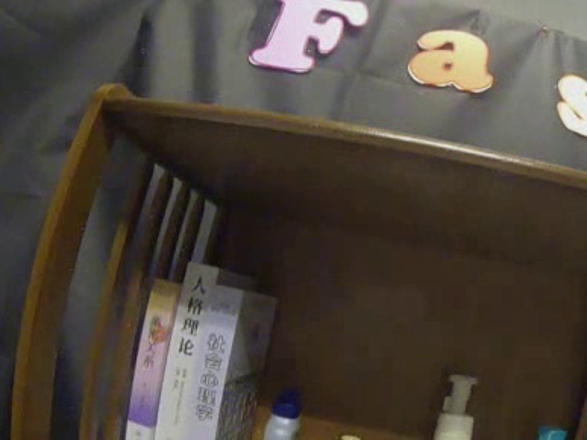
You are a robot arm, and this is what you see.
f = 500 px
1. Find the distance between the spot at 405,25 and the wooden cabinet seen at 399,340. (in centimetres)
99.4 cm
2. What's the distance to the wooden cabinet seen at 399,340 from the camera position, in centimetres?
60.7 cm
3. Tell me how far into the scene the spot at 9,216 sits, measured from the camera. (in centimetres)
88.4 cm
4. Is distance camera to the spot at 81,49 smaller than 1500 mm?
yes
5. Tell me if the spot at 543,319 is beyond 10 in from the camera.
yes
